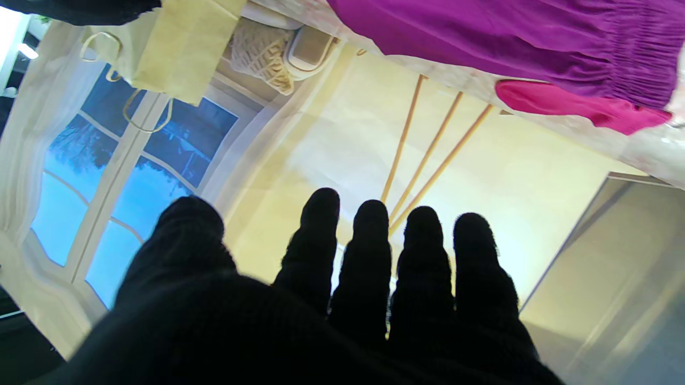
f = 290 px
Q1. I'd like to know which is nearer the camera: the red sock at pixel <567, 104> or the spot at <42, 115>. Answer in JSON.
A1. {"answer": "red sock at pixel <567, 104>"}

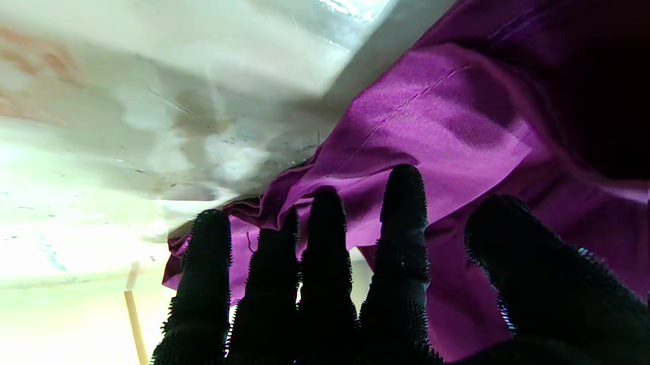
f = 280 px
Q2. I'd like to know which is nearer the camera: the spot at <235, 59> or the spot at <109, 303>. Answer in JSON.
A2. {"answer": "spot at <235, 59>"}

